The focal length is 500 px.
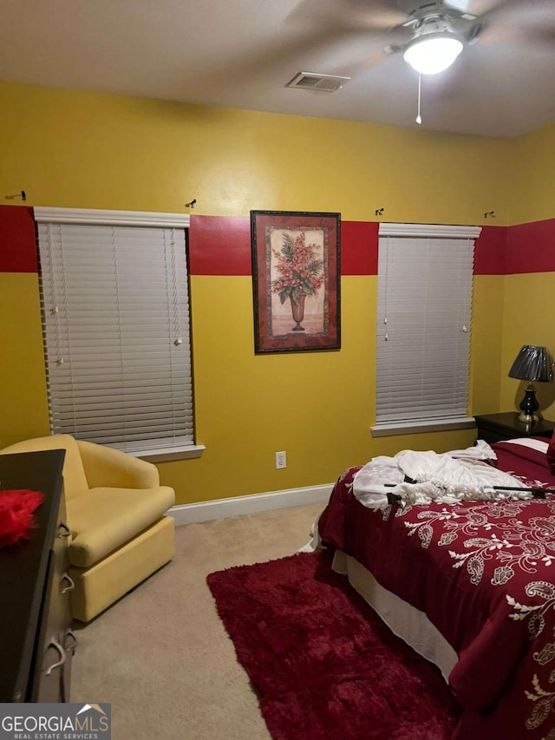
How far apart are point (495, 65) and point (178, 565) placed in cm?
325

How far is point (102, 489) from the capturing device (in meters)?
2.93

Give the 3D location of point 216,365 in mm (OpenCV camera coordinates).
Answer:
(-419, -30, 3402)

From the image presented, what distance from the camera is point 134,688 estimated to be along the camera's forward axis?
2.00 m

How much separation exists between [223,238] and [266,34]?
1276mm

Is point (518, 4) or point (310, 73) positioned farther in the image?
point (310, 73)

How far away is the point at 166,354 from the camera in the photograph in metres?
3.29

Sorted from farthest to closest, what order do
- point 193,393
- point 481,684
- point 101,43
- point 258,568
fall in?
point 193,393 → point 258,568 → point 101,43 → point 481,684

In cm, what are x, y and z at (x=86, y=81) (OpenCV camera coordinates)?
(-107, -161, 278)

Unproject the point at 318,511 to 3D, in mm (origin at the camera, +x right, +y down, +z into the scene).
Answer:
(300, 1030, 3617)

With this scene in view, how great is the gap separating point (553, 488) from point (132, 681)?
207 centimetres

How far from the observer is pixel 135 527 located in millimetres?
2584

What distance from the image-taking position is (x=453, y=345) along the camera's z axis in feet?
13.2

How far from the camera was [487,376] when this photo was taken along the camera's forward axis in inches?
163

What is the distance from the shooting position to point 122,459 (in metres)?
2.98

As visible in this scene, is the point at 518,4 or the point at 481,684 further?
the point at 518,4

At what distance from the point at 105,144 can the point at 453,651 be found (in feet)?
10.4

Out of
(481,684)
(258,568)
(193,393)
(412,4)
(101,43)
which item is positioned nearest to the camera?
(481,684)

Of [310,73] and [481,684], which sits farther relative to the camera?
[310,73]

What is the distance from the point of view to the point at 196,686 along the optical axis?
6.58 feet

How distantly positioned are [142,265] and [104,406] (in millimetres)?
939

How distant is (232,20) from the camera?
84.0 inches

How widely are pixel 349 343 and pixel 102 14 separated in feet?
8.02
